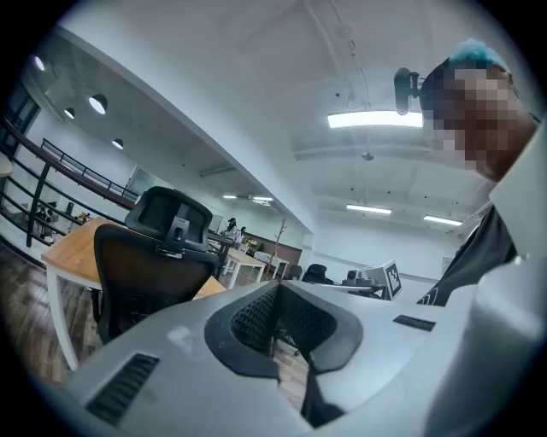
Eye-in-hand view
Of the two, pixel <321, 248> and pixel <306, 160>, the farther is pixel <321, 248>.
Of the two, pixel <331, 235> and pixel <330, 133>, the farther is pixel <331, 235>.
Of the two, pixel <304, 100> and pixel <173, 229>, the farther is pixel <304, 100>.
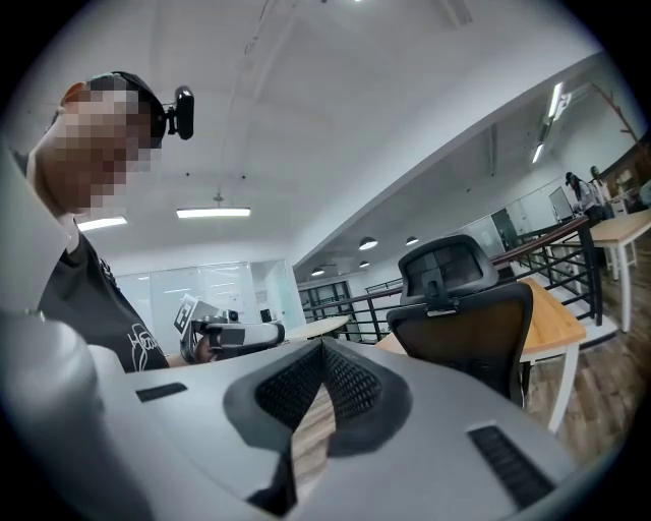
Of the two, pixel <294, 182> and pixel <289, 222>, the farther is pixel <289, 222>.
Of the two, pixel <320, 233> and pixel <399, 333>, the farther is pixel <320, 233>.
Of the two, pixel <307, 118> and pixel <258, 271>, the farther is pixel <258, 271>.
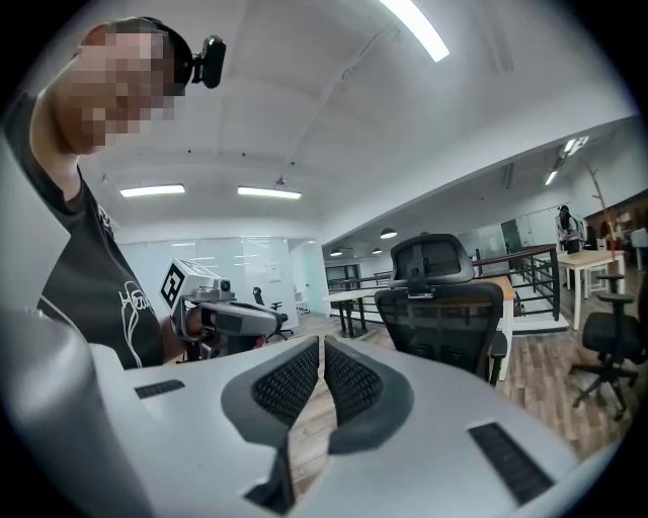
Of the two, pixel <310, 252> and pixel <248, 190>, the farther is pixel <310, 252>.
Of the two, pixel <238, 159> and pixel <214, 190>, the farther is pixel <214, 190>.
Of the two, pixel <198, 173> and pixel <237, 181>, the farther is pixel <237, 181>.
